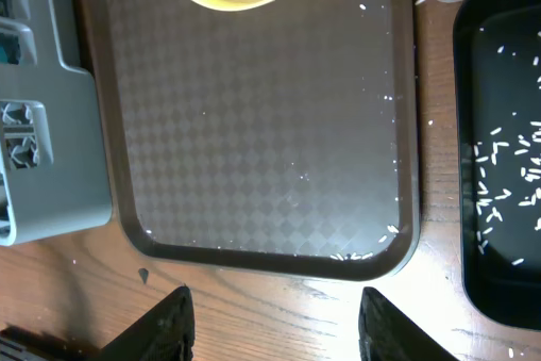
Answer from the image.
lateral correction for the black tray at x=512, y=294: right
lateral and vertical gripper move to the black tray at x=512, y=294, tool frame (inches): right 6.0, then down 3.1
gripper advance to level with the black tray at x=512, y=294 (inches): 3.9
